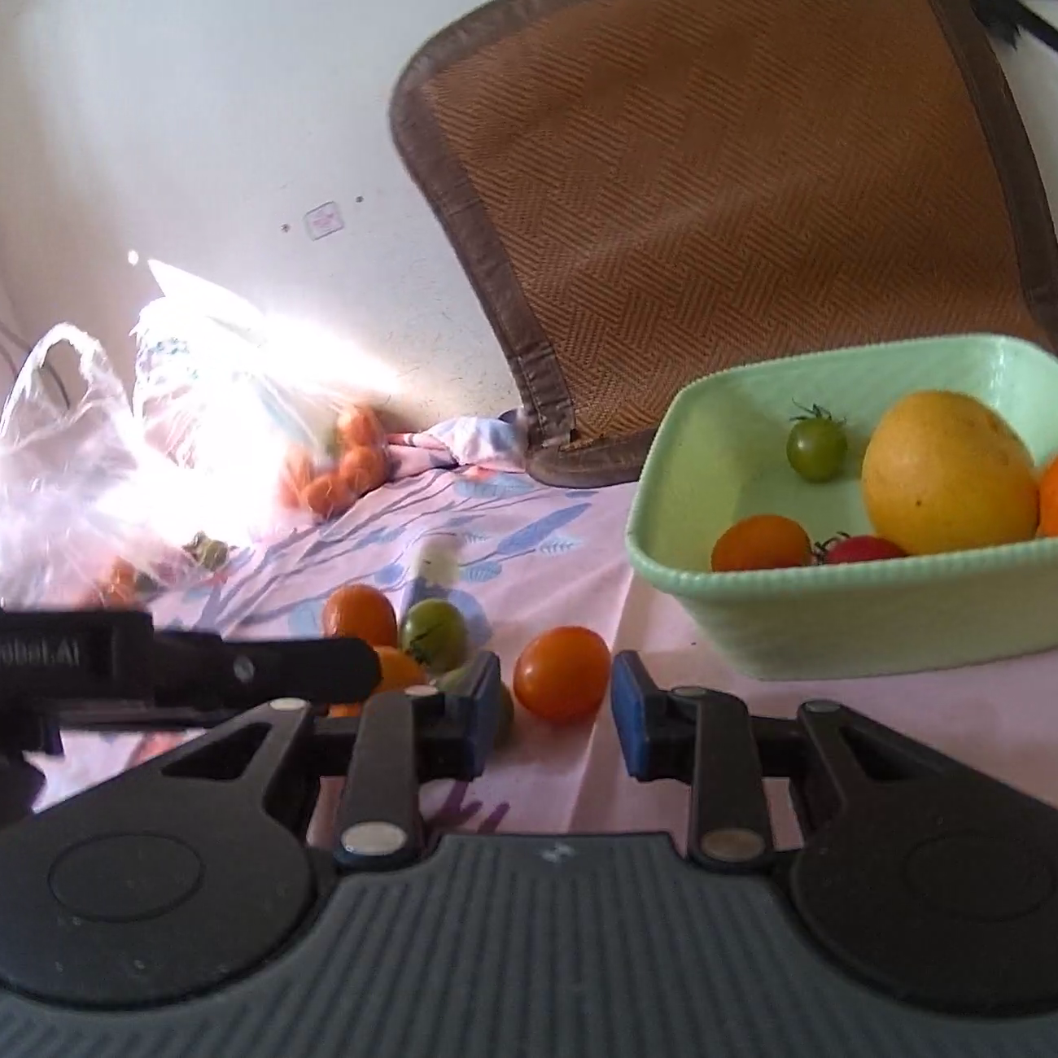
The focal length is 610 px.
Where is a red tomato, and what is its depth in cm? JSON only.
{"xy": [564, 670], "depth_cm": 17.9}
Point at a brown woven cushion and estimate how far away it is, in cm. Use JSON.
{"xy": [668, 192], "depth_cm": 32.4}
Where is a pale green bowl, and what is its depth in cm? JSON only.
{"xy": [718, 468], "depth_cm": 26.2}
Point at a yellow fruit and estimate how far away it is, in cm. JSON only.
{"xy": [948, 479], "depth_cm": 14.8}
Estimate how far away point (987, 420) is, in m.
0.152
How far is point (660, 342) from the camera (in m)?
0.380
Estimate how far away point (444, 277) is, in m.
0.412
